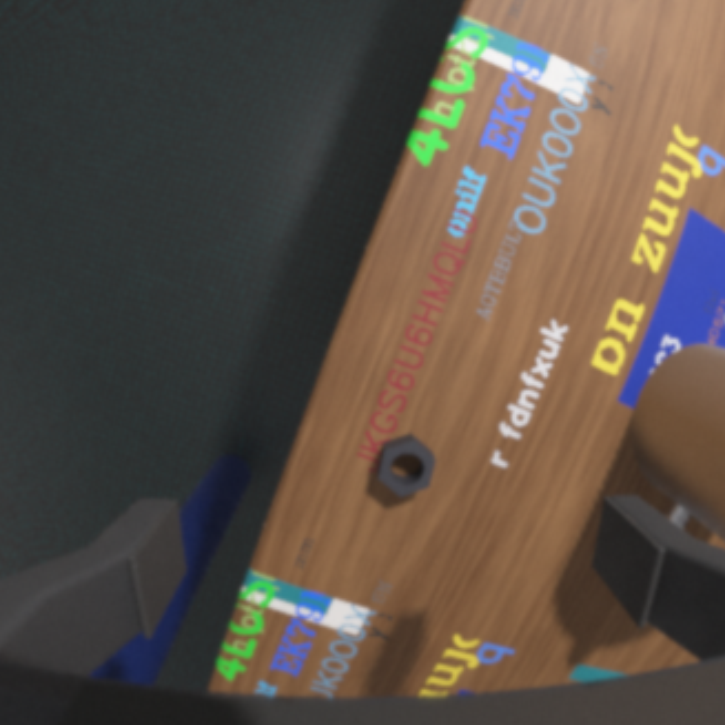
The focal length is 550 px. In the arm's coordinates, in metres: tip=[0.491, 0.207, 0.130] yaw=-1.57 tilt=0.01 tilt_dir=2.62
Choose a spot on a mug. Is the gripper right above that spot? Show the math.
Mug: at (721, 440)
Going straight down, the gripper lands at: (379, 433)
Offset right in the picture ≈ 0.106 m
Offset up in the picture ≈ 0.015 m
Picture right, in the arm's axes = (cos(yaw), sin(yaw)) = (cos(-1.57), sin(-1.57)) = (0.001, -1.000)
Picture up, in the arm's axes = (-sin(yaw), cos(yaw)) = (1.000, 0.001)
Move = offset right × picture right + offset up × picture up = 0.106 × (0.001, -1.000) + 0.015 × (1.000, 0.001) = (0.015, -0.106) m
New position = tip + move = (0.491, 0.207) + (0.015, -0.106) = (0.506, 0.101) m
Length of the move = √(0.015² + (-0.106)²) = 0.107 m
Lined up (within 0.02 m)? 0.107 ≥ 0.02, so no
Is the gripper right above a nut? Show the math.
Nut: at (415, 475)
Going straight down, the gripper lands at: (379, 433)
Offset right in the picture ≈ 0.014 m
Offset up in the picture ≈ -0.016 m
Picture right, in the arm's axes = (cos(yaw), sin(yaw)) = (cos(-1.57), sin(-1.57)) = (0.001, -1.000)
Picture up, in the arm's axes = (-sin(yaw), cos(yaw)) = (1.000, 0.001)
Move = offset right × picture right + offset up × picture up = 0.014 × (0.001, -1.000) + (-0.016) × (1.000, 0.001) = (-0.016, -0.014) m
New position = tip + move = (0.491, 0.207) + (-0.016, -0.014) = (0.475, 0.193) m
Length of the move = √((-0.016)² + (-0.014)²) = 0.021 m
Lined up (within 0.02 m)? 0.021 ≥ 0.02, so no
